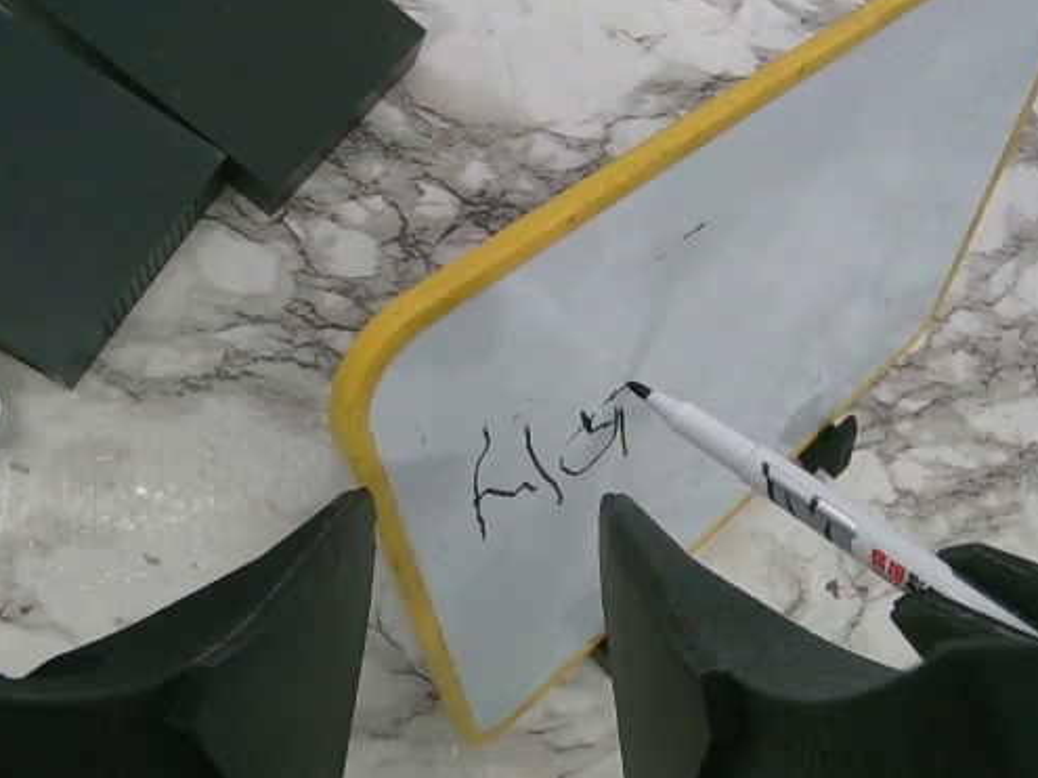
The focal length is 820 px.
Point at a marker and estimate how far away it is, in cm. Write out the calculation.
Pixel: (858, 533)
Edges: (630, 384), (981, 614)
Apparent size = sqrt((981 - 630)^2 + (614 - 384)^2) = 420 px
Physical size: about 9.2 cm
Distance from the camera = focal length * physical size / apparent size = 820 * 9.2 / 420 = 18.0 cm
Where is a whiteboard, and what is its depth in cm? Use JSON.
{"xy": [760, 277], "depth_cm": 22.7}
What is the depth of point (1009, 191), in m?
0.48
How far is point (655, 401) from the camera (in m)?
0.21
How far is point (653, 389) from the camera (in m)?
0.22
